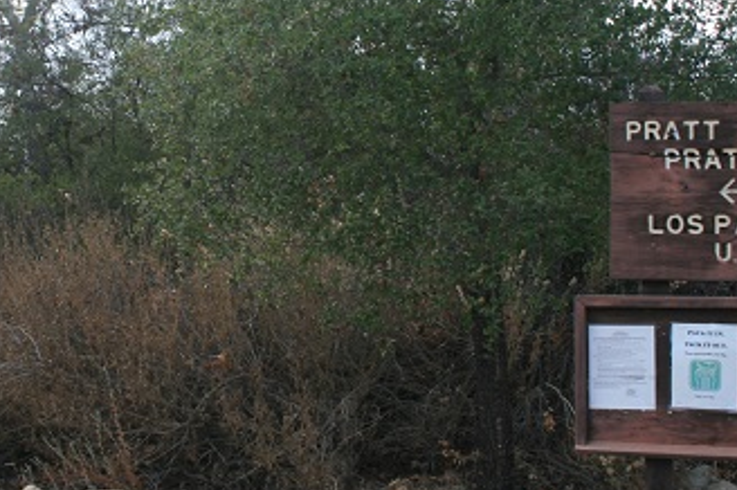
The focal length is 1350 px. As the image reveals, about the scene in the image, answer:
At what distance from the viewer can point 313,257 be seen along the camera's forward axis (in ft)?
25.0

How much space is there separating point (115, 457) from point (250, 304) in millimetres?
1455

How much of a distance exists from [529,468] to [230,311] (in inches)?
86.5

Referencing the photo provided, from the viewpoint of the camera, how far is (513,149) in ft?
23.0

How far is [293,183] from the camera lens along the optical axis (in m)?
7.33

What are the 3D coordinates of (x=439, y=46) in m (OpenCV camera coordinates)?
(0.37, -1.05, 7.17)

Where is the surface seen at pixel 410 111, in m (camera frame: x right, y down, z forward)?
(0.22, -0.70, 7.13)

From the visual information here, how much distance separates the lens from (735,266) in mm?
5352

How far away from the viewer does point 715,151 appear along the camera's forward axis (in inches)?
211

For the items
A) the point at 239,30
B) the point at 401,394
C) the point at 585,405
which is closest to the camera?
the point at 585,405

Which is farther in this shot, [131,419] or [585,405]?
[131,419]

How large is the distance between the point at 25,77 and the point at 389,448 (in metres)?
8.10

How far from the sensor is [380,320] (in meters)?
8.10

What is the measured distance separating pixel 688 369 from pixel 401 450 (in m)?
3.99

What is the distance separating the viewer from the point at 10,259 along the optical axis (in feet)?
33.5

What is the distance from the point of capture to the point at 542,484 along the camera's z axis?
884 cm

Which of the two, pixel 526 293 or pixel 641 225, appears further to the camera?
pixel 526 293

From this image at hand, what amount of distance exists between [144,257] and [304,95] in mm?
2769

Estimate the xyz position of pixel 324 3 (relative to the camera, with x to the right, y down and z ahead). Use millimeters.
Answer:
(-231, -1280, 7114)

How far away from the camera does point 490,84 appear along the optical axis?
7.24 metres

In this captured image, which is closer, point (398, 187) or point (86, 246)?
point (398, 187)

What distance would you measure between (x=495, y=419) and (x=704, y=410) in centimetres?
300

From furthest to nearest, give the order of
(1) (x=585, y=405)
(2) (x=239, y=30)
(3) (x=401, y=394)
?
(3) (x=401, y=394) > (2) (x=239, y=30) > (1) (x=585, y=405)
